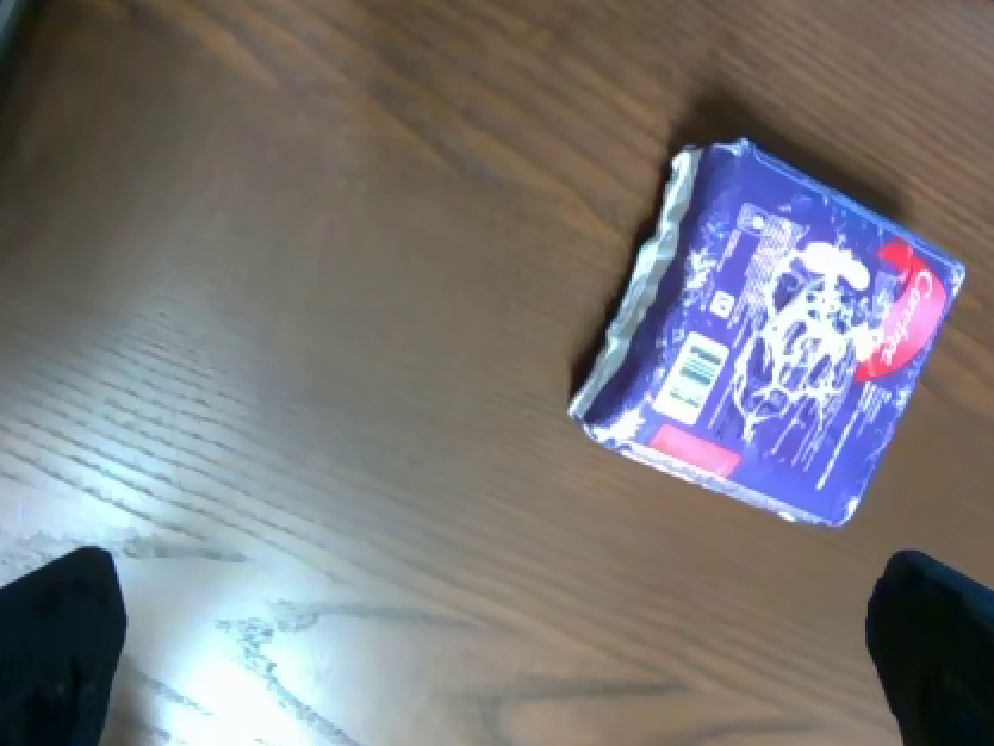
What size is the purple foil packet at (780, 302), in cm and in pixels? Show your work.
Actual span ≈ 12.5 cm
Edges: (700, 481), (831, 190)
Span in pixels = √((831 - 700)² + (481 - 190)²) = 319 px
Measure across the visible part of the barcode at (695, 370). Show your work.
Actual span ≈ 3.3 cm
Edges: (673, 416), (711, 339)
Span in pixels = √((711 - 673)² + (416 - 339)²) = 86 px
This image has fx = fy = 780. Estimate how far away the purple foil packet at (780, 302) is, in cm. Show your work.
Distance from the camera = focal length · actual span / span in pixels = 780 · 12.5 / 319 = 30.6 cm
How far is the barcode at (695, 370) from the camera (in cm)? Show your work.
Distance from the camera = focal length · actual span / span in pixels = 780 · 3.3 / 86 = 29.9 cm
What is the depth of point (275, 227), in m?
0.306
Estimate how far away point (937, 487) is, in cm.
40.1
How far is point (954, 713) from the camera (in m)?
0.081
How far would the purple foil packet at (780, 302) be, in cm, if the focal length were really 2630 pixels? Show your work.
Distance from the camera = focal length · actual span / span in pixels = 2630 · 12.5 / 319 = 103.1 cm
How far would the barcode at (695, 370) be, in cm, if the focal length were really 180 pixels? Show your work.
Distance from the camera = focal length · actual span / span in pixels = 180 · 3.3 / 86 = 6.9 cm
